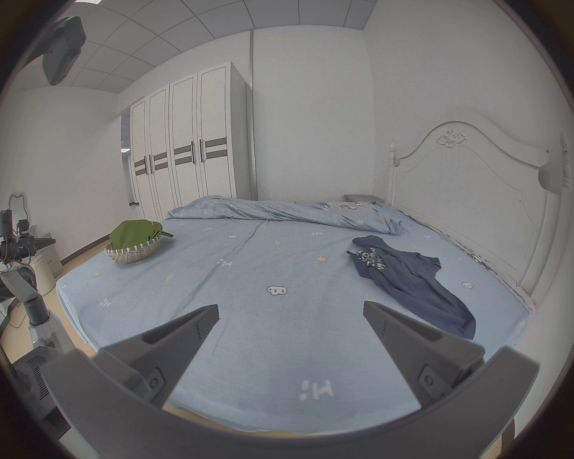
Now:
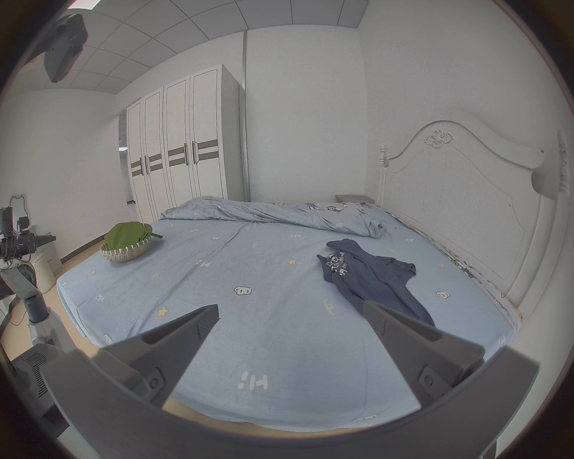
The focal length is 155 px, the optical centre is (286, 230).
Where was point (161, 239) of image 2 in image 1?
[172, 238]
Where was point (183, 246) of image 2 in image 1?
[198, 245]
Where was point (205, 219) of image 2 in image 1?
[216, 218]
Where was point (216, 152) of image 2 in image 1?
[225, 151]
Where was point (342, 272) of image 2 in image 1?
[379, 266]
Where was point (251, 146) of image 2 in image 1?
[259, 145]
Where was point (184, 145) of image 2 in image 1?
[191, 143]
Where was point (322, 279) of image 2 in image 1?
[357, 275]
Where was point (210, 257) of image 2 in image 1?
[230, 255]
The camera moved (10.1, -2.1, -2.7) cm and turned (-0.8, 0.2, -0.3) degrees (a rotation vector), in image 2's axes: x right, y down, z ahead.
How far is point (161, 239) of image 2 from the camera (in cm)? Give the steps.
In image 1: (172, 238)
Lens distortion: too large to triangulate
Estimated depth ≈ 75.7 cm
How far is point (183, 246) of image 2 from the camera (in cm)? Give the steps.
In image 1: (198, 245)
Lens distortion: too large to triangulate
Estimated depth ≈ 66.9 cm
